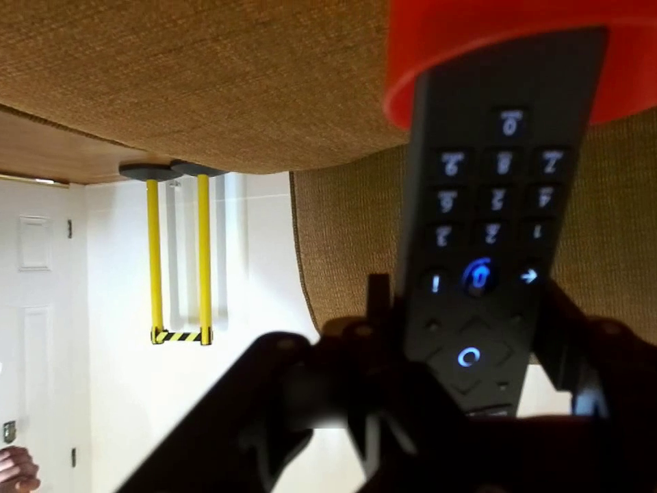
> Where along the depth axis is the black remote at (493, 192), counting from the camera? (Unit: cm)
12.7 cm
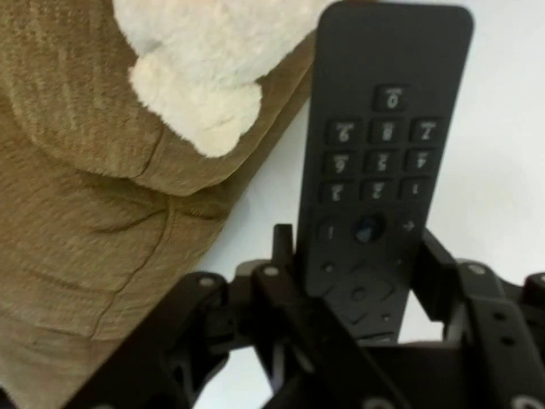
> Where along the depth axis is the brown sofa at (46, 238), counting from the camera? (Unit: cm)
42.6 cm
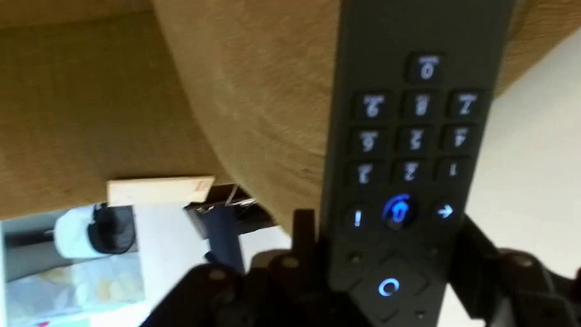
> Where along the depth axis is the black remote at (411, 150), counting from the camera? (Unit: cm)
13.3 cm
